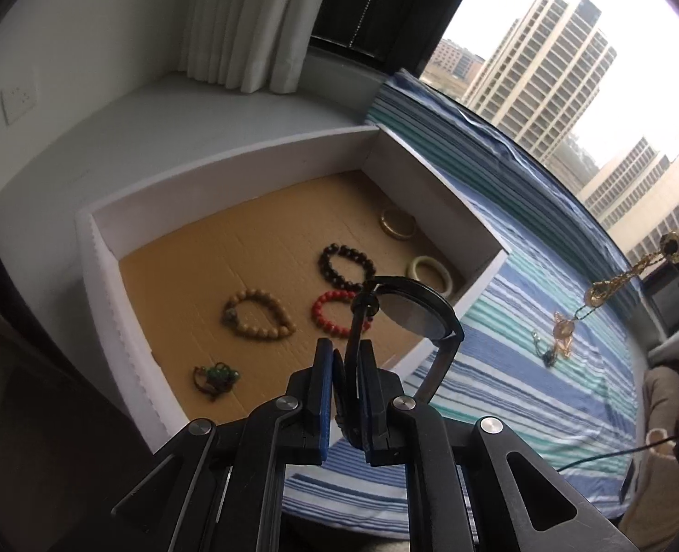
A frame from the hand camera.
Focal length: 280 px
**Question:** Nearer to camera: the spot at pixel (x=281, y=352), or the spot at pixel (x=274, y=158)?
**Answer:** spot at pixel (x=281, y=352)

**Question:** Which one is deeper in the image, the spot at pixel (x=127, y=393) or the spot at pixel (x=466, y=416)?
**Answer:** spot at pixel (x=466, y=416)

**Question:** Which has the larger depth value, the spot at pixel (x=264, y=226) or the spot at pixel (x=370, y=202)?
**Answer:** spot at pixel (x=370, y=202)

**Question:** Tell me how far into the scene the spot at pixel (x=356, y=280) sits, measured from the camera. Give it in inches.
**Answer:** 15.1

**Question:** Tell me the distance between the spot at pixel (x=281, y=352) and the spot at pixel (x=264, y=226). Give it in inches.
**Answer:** 7.0

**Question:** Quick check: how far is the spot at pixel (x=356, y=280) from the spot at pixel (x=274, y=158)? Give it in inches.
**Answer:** 8.0

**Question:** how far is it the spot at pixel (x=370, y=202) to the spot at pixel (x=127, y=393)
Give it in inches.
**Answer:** 17.5

